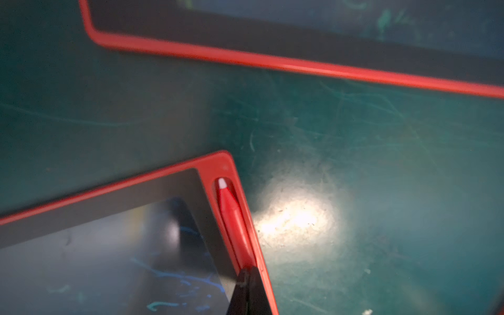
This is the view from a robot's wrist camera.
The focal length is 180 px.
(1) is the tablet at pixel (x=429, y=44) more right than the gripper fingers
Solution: Yes
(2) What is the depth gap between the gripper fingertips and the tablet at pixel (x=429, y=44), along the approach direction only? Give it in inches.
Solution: It's 0.7 in.
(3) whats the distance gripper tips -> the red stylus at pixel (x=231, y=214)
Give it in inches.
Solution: Around 1.4 in to the red stylus at pixel (x=231, y=214).
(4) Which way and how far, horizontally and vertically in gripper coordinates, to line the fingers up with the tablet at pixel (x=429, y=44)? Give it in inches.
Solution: Aligning the claw with the tablet at pixel (x=429, y=44) in the gripper's own frame takes 2.7 in to the right and 3.9 in up.
